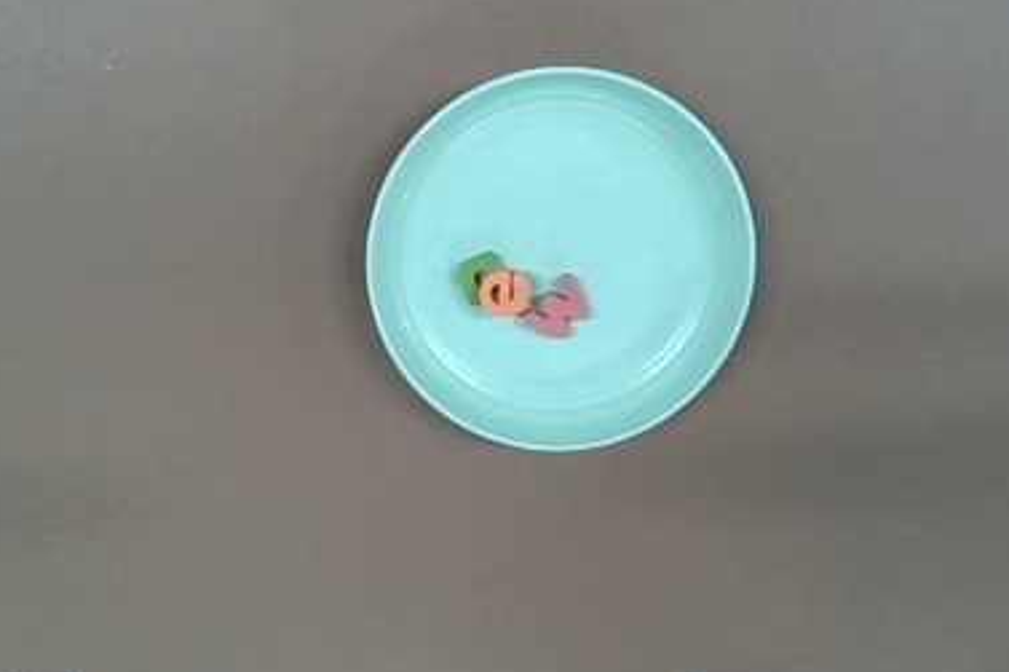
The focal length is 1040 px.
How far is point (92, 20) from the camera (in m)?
0.526
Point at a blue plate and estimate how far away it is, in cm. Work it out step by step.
Position in the image: (576, 172)
Opposite edges: (423, 396), (699, 120)
Span in the image = sqrt((699 - 423)**2 + (396 - 120)**2) = 390 px
Real span ~ 19.9 cm
Depth = focal length * real span / span in the image = 1040 * 19.9 / 390 = 53.1 cm
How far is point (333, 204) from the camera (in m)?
0.547
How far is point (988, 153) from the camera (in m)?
0.533
